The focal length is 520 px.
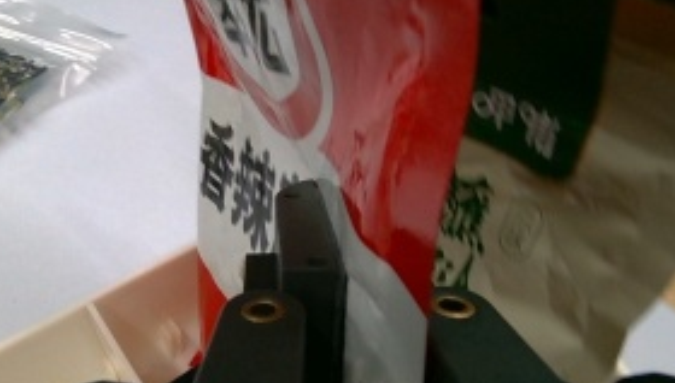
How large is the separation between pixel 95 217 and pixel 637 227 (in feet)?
0.781

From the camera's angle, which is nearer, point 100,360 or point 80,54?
point 100,360

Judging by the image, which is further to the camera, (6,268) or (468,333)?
(6,268)

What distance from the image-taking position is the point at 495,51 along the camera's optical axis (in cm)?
11.7

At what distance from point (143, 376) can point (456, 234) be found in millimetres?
136

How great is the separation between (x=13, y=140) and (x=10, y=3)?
135 mm

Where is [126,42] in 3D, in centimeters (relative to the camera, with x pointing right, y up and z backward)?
(-16.3, 11.6, -38.8)

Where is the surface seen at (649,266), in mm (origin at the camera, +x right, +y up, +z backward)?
(65, -16, -117)

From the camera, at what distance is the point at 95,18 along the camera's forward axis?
16.05 inches

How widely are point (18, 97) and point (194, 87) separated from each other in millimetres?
113

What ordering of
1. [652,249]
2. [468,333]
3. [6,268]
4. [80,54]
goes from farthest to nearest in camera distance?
[80,54] → [6,268] → [652,249] → [468,333]

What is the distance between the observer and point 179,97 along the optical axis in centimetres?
34.9

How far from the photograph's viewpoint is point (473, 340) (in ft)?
0.224

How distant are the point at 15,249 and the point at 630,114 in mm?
253

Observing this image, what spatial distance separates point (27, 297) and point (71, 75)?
17.2 cm

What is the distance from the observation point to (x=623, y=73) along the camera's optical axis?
0.325 feet

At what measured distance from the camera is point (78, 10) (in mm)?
412

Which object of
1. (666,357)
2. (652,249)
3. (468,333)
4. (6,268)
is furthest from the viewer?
(666,357)

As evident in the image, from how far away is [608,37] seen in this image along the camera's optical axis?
9.6 cm

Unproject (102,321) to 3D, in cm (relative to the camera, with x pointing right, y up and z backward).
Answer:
(-8.1, -4.5, -17.2)

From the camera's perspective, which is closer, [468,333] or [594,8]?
[468,333]

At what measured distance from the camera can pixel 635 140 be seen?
0.347 ft

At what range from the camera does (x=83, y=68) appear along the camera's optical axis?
33.8cm
